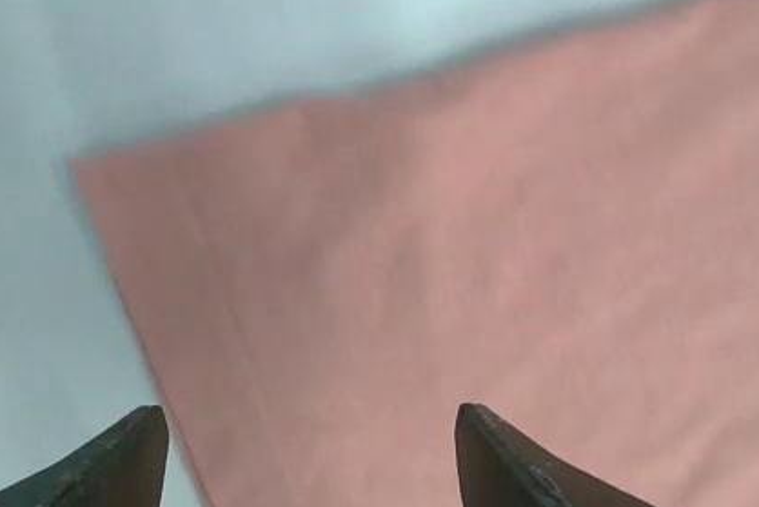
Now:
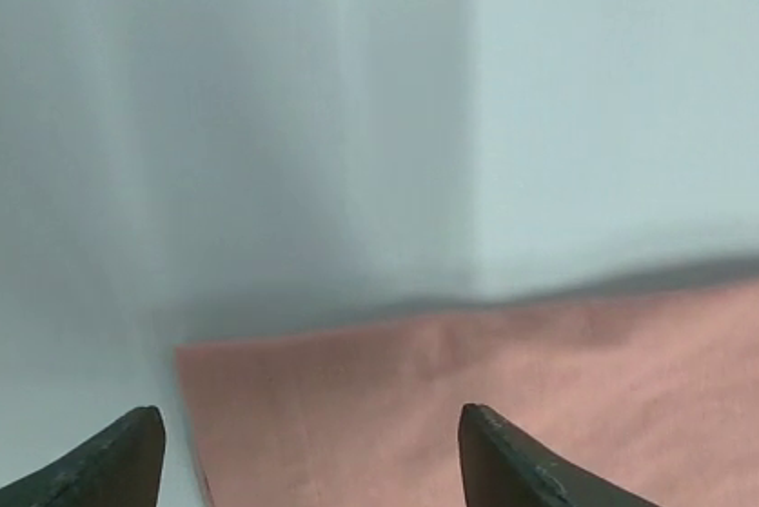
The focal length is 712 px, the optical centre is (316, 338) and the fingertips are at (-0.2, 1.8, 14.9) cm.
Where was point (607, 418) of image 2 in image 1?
[483, 196]
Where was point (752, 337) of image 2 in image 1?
[603, 95]
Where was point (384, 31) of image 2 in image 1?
out of view
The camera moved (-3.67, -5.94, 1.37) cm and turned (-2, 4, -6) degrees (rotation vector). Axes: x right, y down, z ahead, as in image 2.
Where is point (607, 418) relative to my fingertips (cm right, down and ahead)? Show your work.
Match in image 1: (483, 196)
Lens distortion: small
Corrected for the turn = (483, 196) rotated by (2, -4, 6) degrees = (447, 188)
Disparity in y = 188 − 418 = -230 px
Pixels from centre = 188 − 338 = -150 px
Depth = (focal length × move down − pixels from centre × move ahead) / disparity = (712 × (-5.94) − (-150) × 1.37) / (-230) = (-4229.28 − (-205.5)) / (-230) = -4023.78 / (-230) = 17.5 cm
Right of the camera = (x − centre x) × depth / focal length = (607 − 316) × 17.5 / 712 = 7.2 cm
Down from the camera = (y − centre y) × depth / focal length = (418 − 338) × 17.5 / 712 = 2.0 cm
Offset = (right, down, depth) − fingertips = (7.2, 2.0, 17.5) − (-0.2, 1.8, 14.9) = (7.4, 0.2, 2.6) cm
Between the fingers? no
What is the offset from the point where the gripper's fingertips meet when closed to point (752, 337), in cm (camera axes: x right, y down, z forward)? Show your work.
Match in image 1: (603, 95)
Lens distortion: small
Corrected for the turn = (603, 95) rotated by (2, -4, 6) degrees = (574, 102)
Disparity in y = 102 − 337 = -235 px
Pixels from centre = 102 − 338 = -236 px
Depth = (focal length × move down − pixels from centre × move ahead) / disparity = (712 × (-5.94) − (-236) × 1.37) / (-235) = (-4229.28 − (-323.32)) / (-235) = -3905.96 / (-235) = 16.6 cm
Right of the camera = (x − centre x) × depth / focal length = (752 − 316) × 16.6 / 712 = 10.2 cm
Down from the camera = (y − centre y) × depth / focal length = (337 − 338) × 16.6 / 712 = 0.0 cm
Offset = (right, down, depth) − fingertips = (10.2, 0.0, 16.6) − (-0.2, 1.8, 14.9) = (10.4, -1.8, 1.7) cm
Between the fingers? no
